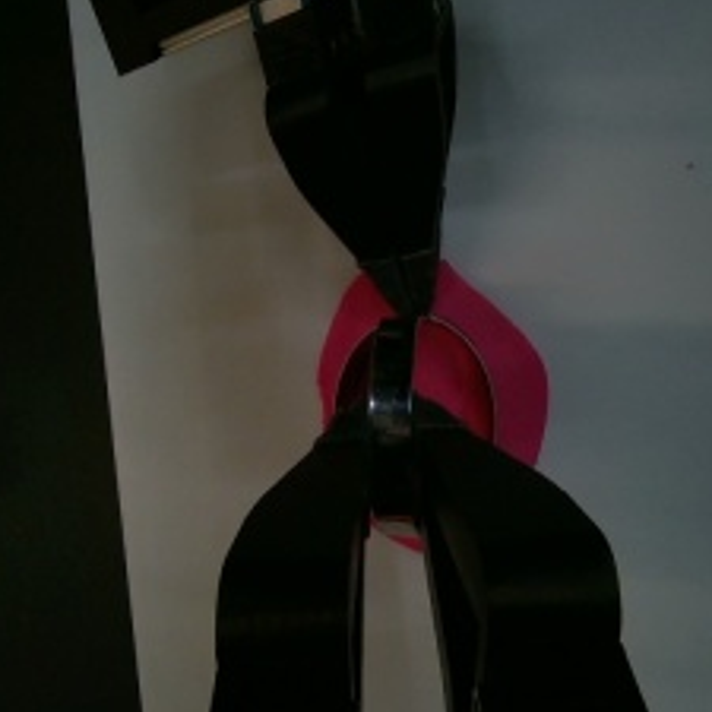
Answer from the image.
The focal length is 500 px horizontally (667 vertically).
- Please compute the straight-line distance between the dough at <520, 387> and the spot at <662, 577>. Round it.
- 7 cm.
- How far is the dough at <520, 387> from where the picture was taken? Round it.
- 18 cm.
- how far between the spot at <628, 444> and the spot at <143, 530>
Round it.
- 19 cm.
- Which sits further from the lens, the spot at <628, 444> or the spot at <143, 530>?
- The spot at <143, 530>.
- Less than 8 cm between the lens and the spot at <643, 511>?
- No.
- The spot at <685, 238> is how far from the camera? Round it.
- 17 cm.
